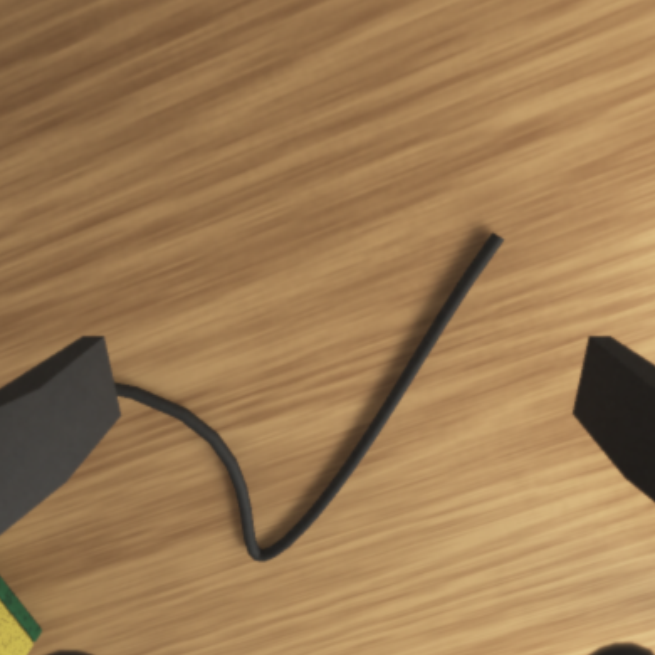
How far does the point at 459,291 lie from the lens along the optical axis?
179mm

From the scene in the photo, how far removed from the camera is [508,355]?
0.20m

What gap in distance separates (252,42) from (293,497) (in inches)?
8.46

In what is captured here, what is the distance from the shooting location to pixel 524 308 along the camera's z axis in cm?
18.6

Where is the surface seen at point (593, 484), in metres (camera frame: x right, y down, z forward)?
(0.142, 0.083, 0.220)

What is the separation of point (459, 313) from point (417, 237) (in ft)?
0.14

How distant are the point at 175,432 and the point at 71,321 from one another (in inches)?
2.83

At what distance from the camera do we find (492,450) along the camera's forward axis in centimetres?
21.6

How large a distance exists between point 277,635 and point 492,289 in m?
0.24

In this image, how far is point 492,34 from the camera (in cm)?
14.6

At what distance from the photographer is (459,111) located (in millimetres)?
157

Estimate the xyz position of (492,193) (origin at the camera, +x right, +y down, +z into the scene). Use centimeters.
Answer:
(7.1, -5.7, 16.8)

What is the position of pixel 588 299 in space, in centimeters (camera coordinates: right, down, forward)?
(12.1, -1.3, 18.3)

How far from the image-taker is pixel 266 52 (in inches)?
6.03

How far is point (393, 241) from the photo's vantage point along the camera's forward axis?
0.584ft

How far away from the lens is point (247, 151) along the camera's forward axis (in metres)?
0.17

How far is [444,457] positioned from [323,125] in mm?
171

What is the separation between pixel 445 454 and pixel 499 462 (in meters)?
0.03
